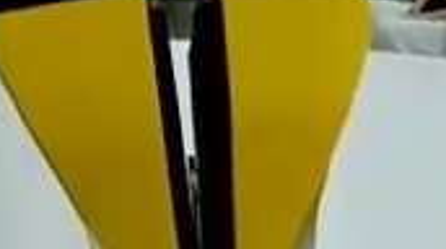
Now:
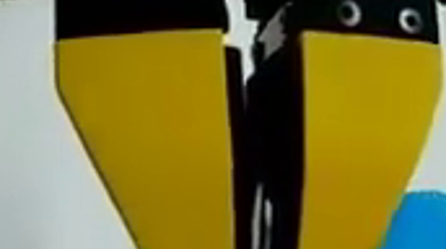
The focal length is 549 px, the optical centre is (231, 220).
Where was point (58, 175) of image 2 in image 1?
out of view
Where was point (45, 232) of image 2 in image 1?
out of view
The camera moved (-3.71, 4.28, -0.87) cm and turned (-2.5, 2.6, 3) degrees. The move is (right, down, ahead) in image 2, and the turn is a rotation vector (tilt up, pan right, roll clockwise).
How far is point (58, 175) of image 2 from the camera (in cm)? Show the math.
In image 1: out of view, so can't triangulate
Depth ≈ 31.3 cm
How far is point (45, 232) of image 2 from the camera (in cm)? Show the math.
In image 1: out of view, so can't triangulate
Depth ≈ 27.1 cm
